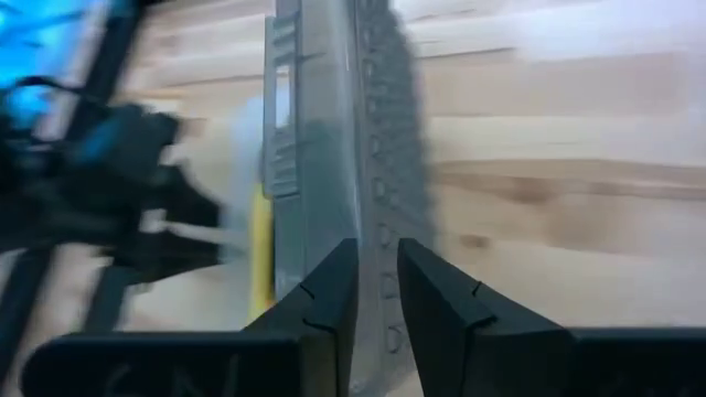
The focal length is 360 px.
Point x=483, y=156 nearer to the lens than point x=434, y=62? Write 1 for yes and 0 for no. 1
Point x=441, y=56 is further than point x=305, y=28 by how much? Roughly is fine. approx. 12 cm
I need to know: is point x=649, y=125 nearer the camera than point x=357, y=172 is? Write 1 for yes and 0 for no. 0
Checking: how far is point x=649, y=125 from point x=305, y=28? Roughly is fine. approx. 21 cm
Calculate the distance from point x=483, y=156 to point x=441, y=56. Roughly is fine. approx. 10 cm
